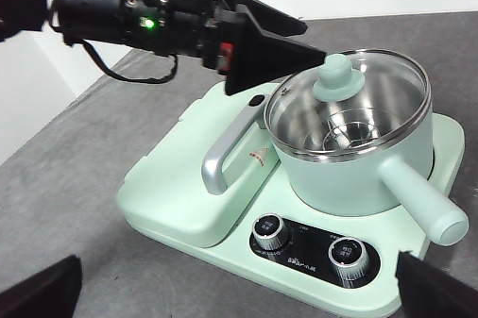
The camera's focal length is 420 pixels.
1. If a spotlight crossed the photo starting at the left edge, would it light the lid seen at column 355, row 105 after or before lighting the centre?
(1) before
(2) after
(2) after
2. If a finger tracing straight across the picture must touch the lid before the long side handle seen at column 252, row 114, does it start from the right or left?
(1) right
(2) left
(1) right
